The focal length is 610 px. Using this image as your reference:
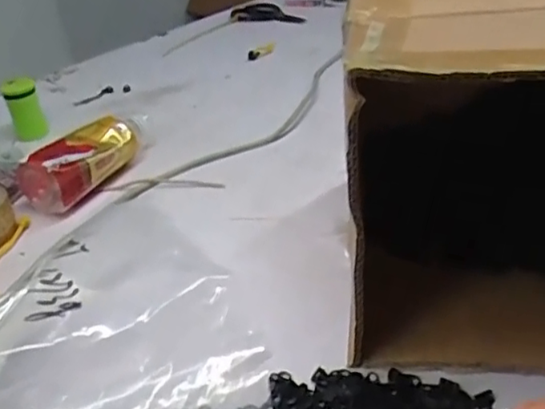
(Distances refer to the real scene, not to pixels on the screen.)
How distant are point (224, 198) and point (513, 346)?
35.1 centimetres

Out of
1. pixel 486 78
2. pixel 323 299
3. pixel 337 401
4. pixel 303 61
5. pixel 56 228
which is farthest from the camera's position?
pixel 303 61

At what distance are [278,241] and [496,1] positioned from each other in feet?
1.030

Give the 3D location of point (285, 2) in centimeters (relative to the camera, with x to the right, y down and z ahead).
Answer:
(2.7, -42.1, 127.8)

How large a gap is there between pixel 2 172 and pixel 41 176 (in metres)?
0.083

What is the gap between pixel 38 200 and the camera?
2.309 ft

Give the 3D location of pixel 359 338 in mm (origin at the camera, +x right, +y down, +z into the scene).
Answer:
(66, 101, 467)

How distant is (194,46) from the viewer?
1074 mm

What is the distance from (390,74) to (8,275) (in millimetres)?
466

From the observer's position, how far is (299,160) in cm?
75.1

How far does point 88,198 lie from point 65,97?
1.180 feet

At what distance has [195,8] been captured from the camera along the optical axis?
8.531 feet

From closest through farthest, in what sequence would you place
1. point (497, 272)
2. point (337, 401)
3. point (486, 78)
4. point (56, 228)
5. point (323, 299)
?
point (486, 78)
point (337, 401)
point (497, 272)
point (323, 299)
point (56, 228)

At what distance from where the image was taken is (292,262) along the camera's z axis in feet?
2.002

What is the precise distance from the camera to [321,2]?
125.7 centimetres

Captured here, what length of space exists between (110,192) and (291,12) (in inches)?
26.56

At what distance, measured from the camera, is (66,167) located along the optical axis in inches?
26.89

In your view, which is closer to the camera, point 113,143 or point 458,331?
point 458,331

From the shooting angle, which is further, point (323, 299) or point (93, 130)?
point (93, 130)

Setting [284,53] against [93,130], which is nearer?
[93,130]

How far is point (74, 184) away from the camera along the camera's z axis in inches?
27.22

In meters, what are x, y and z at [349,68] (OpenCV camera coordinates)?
(0.043, -0.076, 0.345)

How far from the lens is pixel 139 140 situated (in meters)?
0.787
